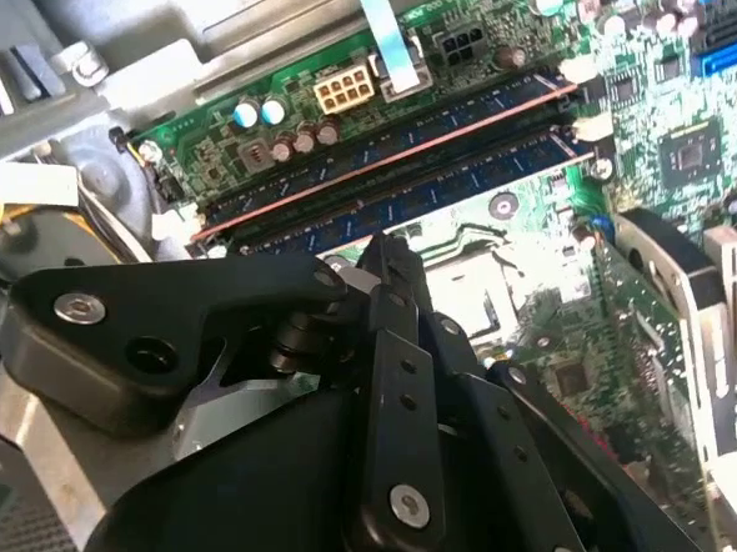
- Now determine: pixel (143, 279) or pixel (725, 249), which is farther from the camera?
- I think pixel (725, 249).
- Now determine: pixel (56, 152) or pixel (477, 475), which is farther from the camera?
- I think pixel (56, 152).
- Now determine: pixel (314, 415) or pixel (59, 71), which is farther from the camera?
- I think pixel (59, 71).
